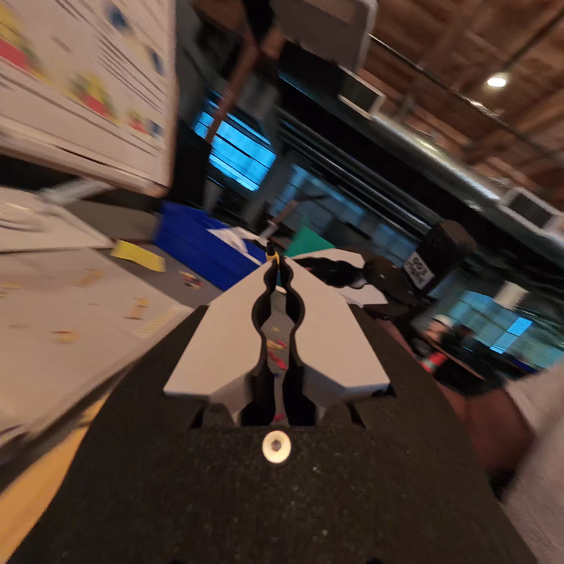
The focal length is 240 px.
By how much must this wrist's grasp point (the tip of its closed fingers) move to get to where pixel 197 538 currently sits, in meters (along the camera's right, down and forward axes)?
(-0.014, 0.056, -0.114)

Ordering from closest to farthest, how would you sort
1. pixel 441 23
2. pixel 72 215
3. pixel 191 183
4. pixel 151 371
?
pixel 151 371 → pixel 72 215 → pixel 191 183 → pixel 441 23

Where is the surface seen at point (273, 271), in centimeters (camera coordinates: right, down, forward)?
(-0.4, -0.5, 11.9)

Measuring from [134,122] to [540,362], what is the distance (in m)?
6.962

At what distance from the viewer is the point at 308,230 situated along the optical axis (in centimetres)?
148.9

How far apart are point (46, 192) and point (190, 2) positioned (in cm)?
545.7

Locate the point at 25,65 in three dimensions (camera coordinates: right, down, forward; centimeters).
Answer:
(-24.3, -20.6, 22.4)

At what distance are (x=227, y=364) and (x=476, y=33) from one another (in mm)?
3835

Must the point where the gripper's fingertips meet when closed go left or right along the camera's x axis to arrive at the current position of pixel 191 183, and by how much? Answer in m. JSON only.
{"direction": "left", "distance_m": 0.549}

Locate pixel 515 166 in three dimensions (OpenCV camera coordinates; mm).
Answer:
(3361, -1667, 3412)

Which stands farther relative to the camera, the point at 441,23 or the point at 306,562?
the point at 441,23

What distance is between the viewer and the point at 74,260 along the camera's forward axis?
0.334 m

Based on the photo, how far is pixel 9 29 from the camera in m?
0.210

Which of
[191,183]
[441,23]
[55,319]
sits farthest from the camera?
[441,23]

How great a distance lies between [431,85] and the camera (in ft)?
9.967

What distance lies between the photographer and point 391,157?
179.36 inches

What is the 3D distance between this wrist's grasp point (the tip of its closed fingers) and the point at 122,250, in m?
0.412

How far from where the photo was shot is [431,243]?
0.261 metres

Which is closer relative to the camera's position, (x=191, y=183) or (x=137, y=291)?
(x=137, y=291)

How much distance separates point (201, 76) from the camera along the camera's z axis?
4.771m

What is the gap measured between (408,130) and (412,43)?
2.933 feet

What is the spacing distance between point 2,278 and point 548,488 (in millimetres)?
612

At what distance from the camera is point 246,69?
12.405 ft

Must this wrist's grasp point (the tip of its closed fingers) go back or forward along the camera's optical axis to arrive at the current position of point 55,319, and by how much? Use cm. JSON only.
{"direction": "forward", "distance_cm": 8.4}

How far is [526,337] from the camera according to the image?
4891 mm

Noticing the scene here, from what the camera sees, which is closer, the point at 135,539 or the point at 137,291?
the point at 135,539

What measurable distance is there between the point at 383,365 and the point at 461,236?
0.231m
